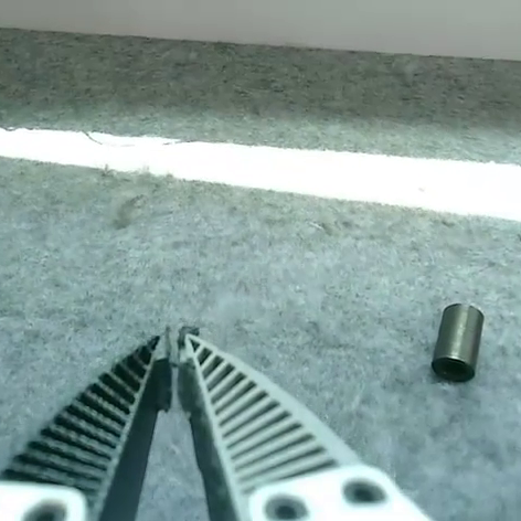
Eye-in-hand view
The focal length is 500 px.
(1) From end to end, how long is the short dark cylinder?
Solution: approximately 37 millimetres
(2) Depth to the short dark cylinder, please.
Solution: approximately 221 millimetres
